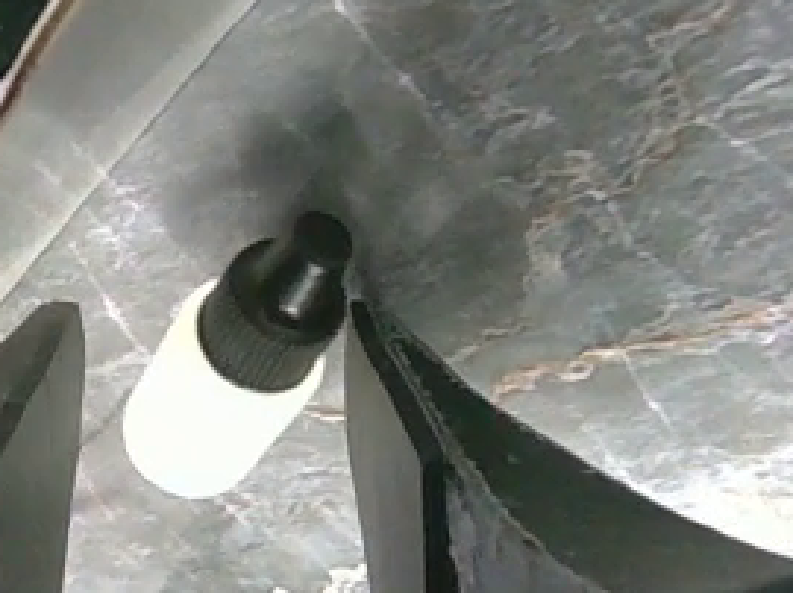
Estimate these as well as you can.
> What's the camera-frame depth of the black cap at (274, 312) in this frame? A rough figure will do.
Measured from the camera, the black cap at (274, 312) is 14 cm away.
